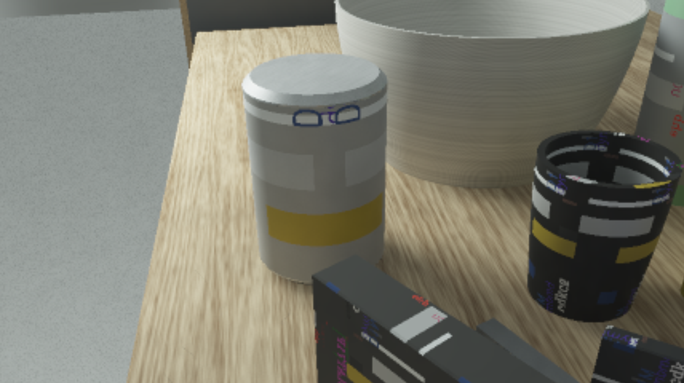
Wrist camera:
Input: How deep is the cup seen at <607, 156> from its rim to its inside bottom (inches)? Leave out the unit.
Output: 3
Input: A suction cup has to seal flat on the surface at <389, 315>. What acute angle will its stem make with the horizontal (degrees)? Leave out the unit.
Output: 89
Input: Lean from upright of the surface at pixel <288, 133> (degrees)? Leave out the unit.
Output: 0
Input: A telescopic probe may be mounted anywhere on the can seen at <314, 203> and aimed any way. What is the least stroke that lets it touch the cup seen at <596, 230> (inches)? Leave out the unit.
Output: 3
